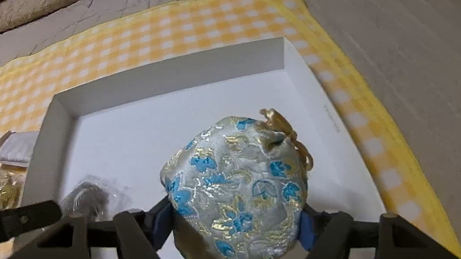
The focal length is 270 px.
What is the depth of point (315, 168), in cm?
24.5
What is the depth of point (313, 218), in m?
0.097
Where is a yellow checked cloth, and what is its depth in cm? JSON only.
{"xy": [12, 96], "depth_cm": 40.5}
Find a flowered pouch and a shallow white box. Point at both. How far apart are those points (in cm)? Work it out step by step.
Flowered pouch: pixel (235, 185), depth ≈ 11.3 cm
Shallow white box: pixel (116, 127), depth ≈ 31.1 cm
Difference across the image ≈ 15.2 cm
Depth difference = 31.1 - 11.3 = 19.8 cm
Straight-line distance = sqrt(difference across the image^2 + depth difference^2) = sqrt(15.2^2 + 19.8^2) = 25.0 cm
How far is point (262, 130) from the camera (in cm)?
11.9
